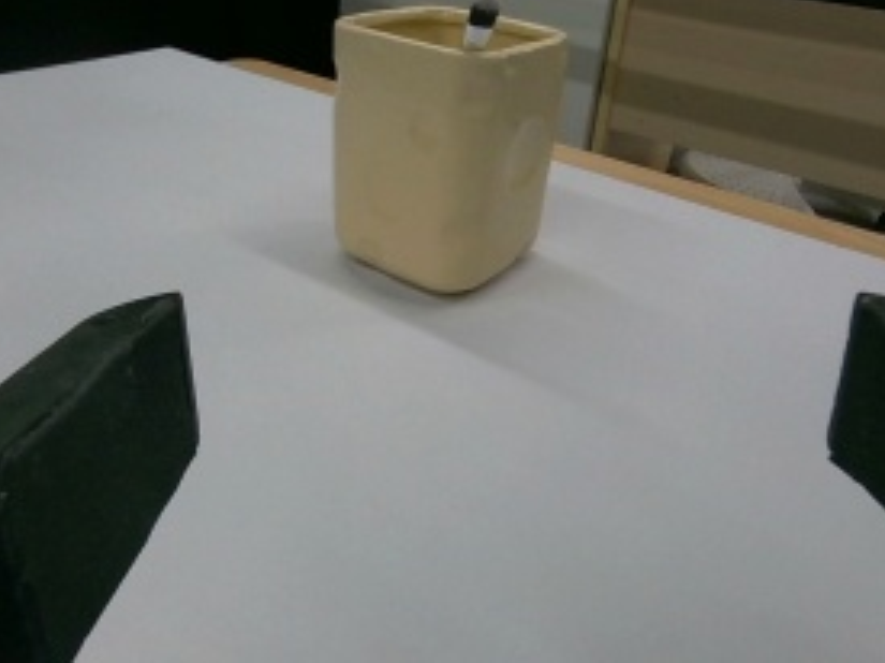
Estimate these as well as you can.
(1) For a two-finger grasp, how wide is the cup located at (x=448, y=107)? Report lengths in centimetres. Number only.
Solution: 9.4
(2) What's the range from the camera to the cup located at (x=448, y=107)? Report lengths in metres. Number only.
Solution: 0.267
